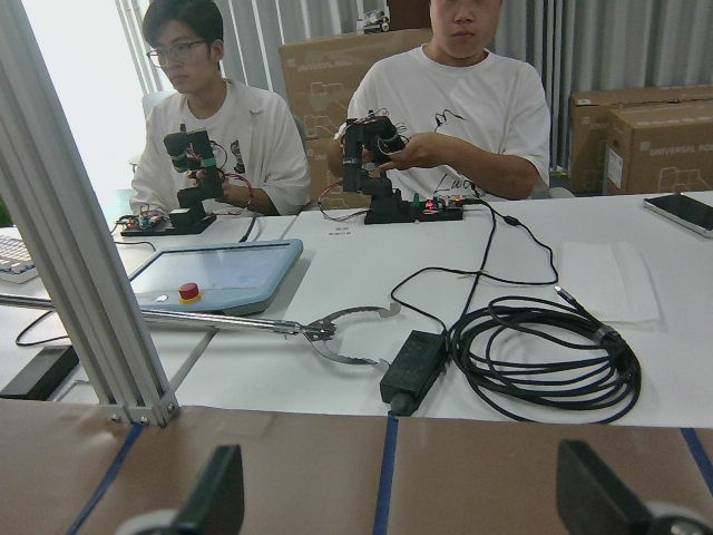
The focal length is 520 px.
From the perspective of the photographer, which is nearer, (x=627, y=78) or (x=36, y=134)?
(x=36, y=134)

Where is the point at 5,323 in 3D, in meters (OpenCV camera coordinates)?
(-0.599, 0.095, 0.873)

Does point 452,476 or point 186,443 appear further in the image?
point 186,443

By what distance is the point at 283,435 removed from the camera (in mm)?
464

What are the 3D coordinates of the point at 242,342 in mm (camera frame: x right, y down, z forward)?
(-166, 107, 736)

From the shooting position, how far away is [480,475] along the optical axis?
402mm

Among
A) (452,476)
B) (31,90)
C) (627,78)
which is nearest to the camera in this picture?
(31,90)

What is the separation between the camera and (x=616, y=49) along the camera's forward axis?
2862mm

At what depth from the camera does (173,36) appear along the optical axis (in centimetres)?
134.7

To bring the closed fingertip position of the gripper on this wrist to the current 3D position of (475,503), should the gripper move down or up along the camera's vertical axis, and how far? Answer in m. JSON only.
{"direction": "down", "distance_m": 0.116}

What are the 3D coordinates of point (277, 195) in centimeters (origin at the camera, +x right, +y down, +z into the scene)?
(-22.7, -20.2, 145.3)

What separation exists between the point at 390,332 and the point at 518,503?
35.3cm

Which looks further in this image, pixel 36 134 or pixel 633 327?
pixel 633 327

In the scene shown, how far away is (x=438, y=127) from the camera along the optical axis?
1.352 meters

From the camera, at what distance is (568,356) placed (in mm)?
615

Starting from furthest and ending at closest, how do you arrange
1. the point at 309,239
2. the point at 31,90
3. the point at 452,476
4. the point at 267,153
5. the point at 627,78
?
the point at 627,78 → the point at 267,153 → the point at 309,239 → the point at 452,476 → the point at 31,90

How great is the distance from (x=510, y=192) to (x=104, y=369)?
3.450 feet

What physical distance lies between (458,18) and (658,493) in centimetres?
111.8

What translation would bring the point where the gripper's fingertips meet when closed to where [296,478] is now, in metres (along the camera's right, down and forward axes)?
(-0.062, 0.114, 0.261)

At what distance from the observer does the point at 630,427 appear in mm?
423

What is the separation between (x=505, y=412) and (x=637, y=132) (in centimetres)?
217.6

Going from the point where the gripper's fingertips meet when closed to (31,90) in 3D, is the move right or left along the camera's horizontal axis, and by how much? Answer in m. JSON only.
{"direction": "left", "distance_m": 0.236}

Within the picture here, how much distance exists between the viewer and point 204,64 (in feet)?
4.625

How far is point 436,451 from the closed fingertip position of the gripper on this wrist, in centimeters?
28.8

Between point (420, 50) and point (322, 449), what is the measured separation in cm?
121.4

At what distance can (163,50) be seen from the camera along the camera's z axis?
1.373 metres

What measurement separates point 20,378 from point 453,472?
22.96 inches
